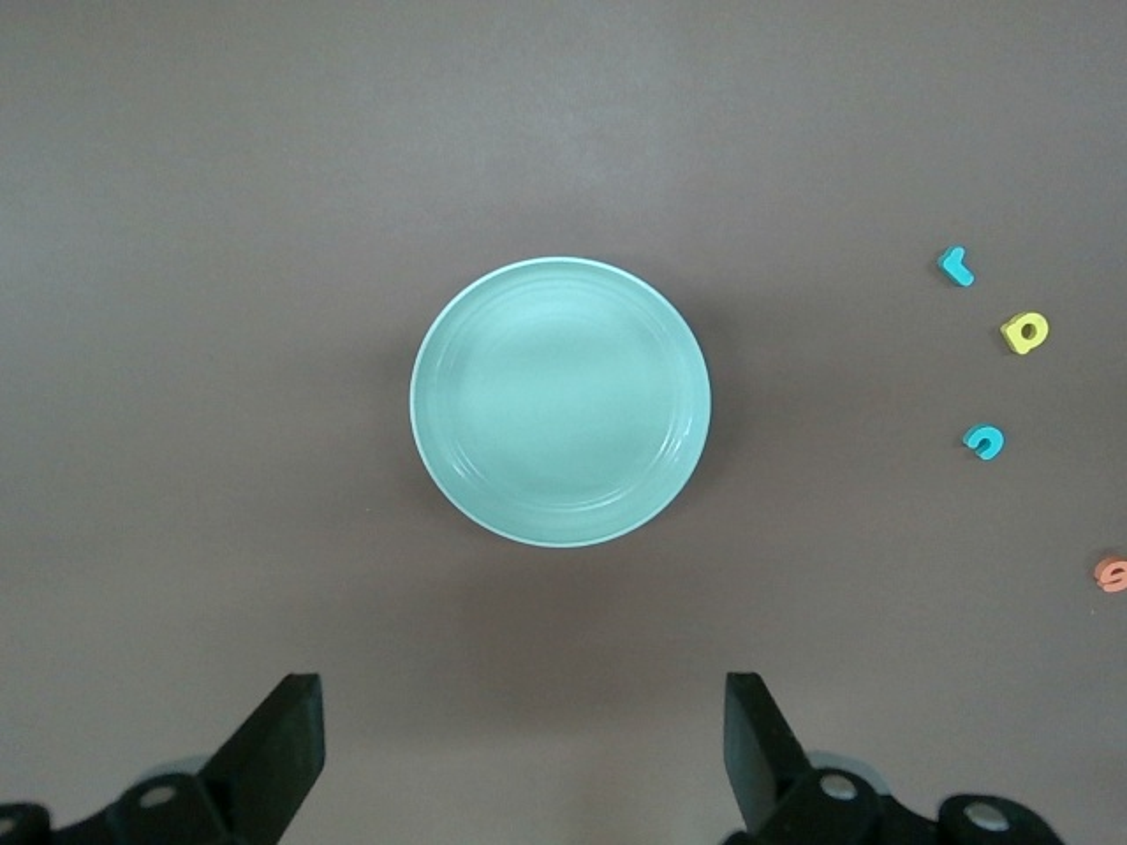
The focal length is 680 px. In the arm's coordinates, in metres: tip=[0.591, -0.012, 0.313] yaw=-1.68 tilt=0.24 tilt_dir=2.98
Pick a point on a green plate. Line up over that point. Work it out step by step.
Green plate: at (560, 400)
Spot straight below the gripper: (558, 374)
Error right in the picture ≈ 0.001 m
Error up in the picture ≈ -0.019 m
Picture right, in the arm's axes = (cos(yaw), sin(yaw)) = (cos(-1.68), sin(-1.68)) = (-0.109, -0.994)
Picture up, in the arm's axes = (-sin(yaw), cos(yaw)) = (0.994, -0.109)
Move = error right * picture right + error up * picture up = 0.001 * (-0.109, -0.994) + (-0.019) * (0.994, -0.109) = (-0.019, 0.001) m
New position = tip + move = (0.591, -0.012) + (-0.019, 0.001) = (0.572, -0.011) m
Length of the move = sqrt((-0.019)^2 + 0.001^2) = 0.019 m
Lined up before moving (within 0.02 m)? 0.019 < 0.02, so yes
